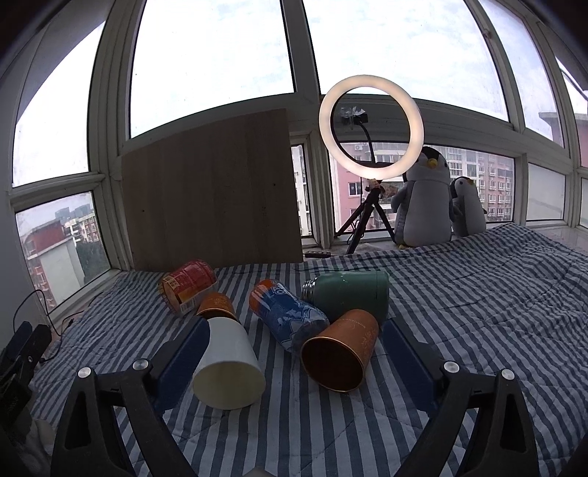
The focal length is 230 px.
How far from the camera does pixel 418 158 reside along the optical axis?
51.6 centimetres

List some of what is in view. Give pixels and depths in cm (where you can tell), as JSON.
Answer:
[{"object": "striped bed", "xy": [496, 301]}, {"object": "green flask", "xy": [347, 294], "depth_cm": 29.5}, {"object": "blue bottle", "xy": [289, 317], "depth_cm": 25.8}, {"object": "white cup", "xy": [228, 367], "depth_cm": 18.7}, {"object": "copper cup", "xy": [340, 354], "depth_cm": 23.8}]

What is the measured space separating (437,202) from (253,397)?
61.1cm

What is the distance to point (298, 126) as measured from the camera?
0.54 meters

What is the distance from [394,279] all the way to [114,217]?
2.917 ft

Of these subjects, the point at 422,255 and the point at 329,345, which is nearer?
the point at 329,345

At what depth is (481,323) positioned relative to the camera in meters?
0.24

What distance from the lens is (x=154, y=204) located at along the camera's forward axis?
0.57 metres

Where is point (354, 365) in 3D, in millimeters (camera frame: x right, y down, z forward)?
(66, 124, 225)

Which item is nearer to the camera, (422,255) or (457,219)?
(422,255)

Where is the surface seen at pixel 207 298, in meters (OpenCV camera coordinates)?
(-0.137, 0.068, 0.330)

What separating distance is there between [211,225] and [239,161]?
183 mm

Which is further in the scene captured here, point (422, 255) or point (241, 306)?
point (422, 255)

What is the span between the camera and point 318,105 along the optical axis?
51.6 centimetres

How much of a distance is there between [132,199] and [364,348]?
2.411ft

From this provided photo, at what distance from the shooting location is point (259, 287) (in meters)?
0.33

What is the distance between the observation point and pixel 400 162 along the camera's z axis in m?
0.43

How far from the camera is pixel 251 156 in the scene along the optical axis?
0.53 m
